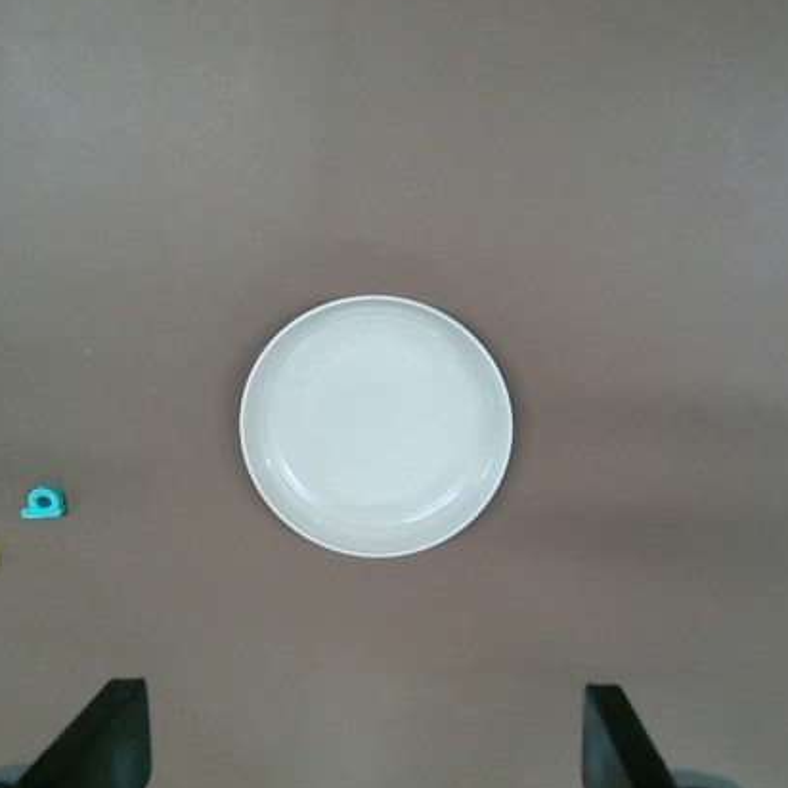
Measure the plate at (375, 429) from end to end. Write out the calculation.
Real size ≈ 19.9 cm
Edges: (240, 426), (511, 426)
Apparent size = 511 − 240 = 271 px
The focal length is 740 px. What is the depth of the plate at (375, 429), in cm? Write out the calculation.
Distance = focal length × real size / apparent size = 740 × 19.9 / 271 = 54.3 cm
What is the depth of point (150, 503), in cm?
58.3
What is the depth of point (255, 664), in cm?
62.2
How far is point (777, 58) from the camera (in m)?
0.494
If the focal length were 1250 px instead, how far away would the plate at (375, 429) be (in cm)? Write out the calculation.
Distance = focal length × real size / apparent size = 1250 × 19.9 / 271 = 91.8 cm
